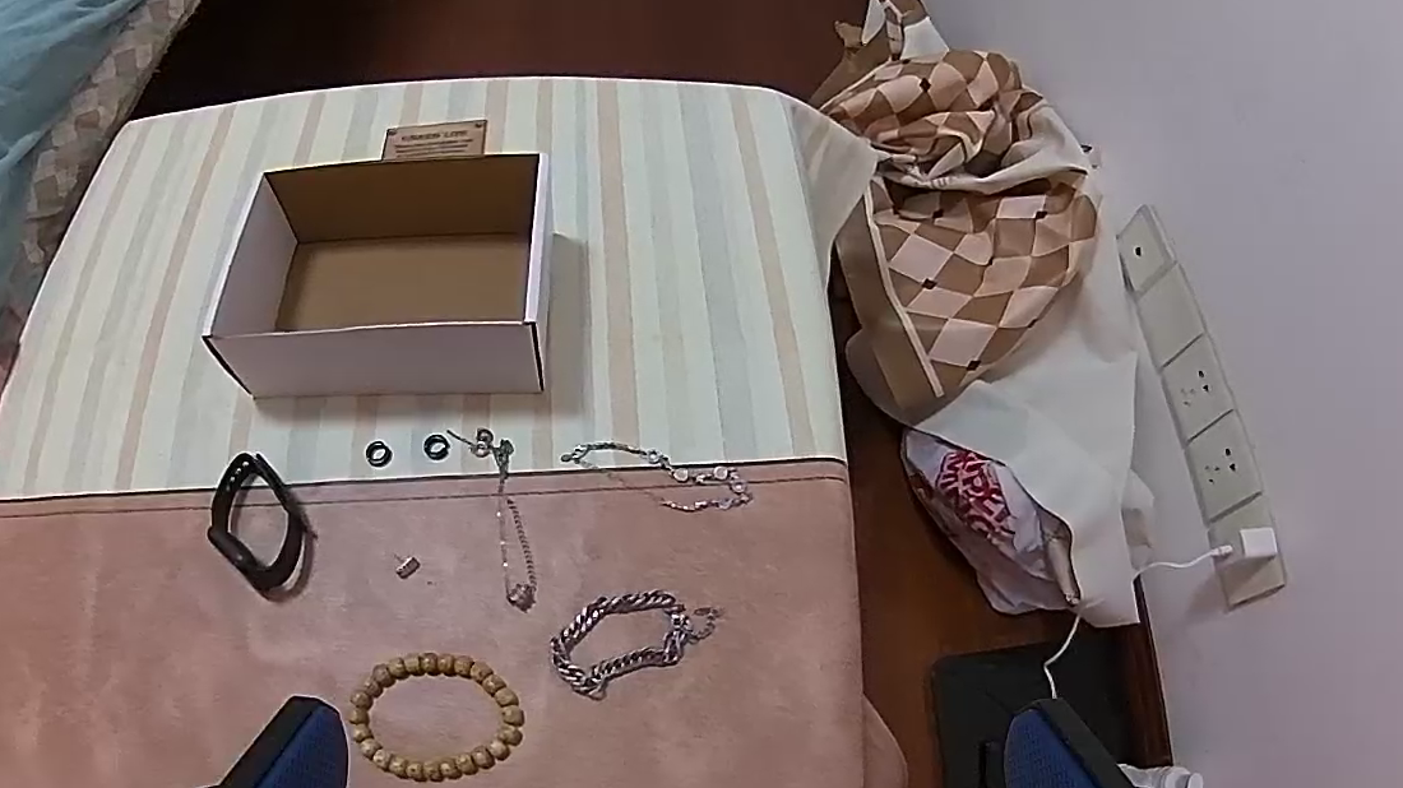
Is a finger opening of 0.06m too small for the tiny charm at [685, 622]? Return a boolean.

False

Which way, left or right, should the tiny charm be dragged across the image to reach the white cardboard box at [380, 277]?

Left.

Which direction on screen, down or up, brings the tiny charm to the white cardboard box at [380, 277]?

Up.

